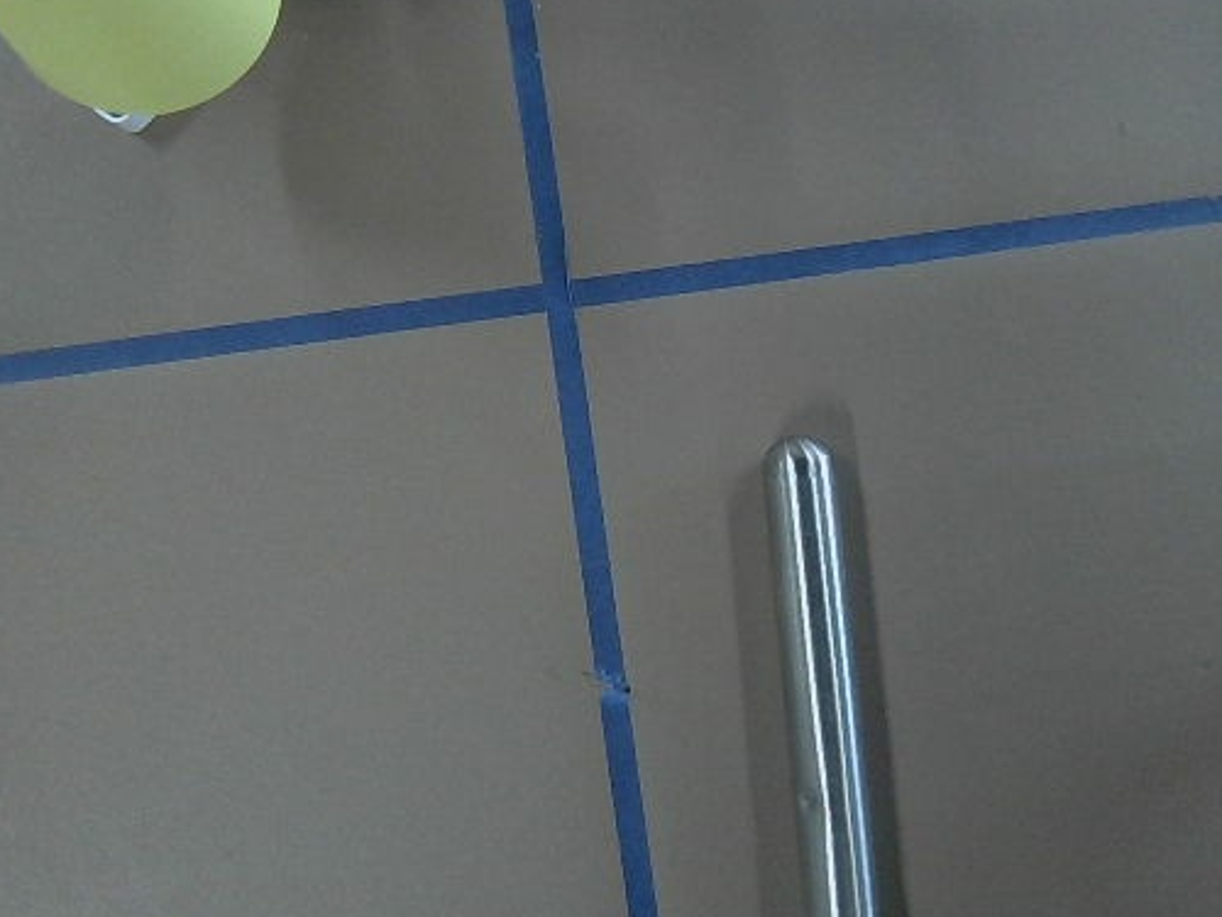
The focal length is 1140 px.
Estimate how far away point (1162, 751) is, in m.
0.394
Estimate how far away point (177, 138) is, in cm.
38.6
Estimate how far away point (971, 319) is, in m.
0.396
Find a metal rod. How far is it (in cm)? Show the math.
Position in the image: (800, 473)
Opposite edges: (787, 704), (856, 698)
Apparent size = √((856 - 787)² + (704 - 698)²) = 69 px
Physical size ≈ 2.3 cm
Distance from the camera = focal length · physical size / apparent size = 1140 · 2.3 / 69 = 38.0 cm
